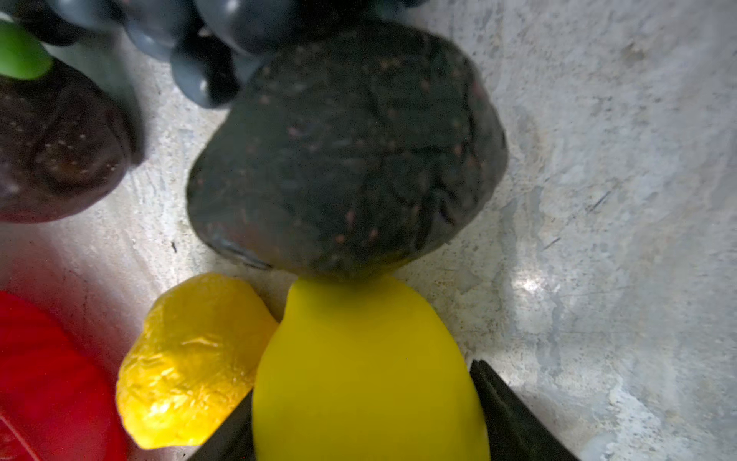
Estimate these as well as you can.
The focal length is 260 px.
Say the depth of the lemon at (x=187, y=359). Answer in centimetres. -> 8.1
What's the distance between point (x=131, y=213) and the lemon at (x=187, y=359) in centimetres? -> 9.7
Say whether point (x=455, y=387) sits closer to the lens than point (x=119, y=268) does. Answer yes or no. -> yes
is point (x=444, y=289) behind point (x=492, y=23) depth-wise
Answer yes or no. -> yes
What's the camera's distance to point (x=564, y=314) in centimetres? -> 9.5
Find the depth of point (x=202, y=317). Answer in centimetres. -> 8.9
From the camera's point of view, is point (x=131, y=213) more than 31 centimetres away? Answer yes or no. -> no
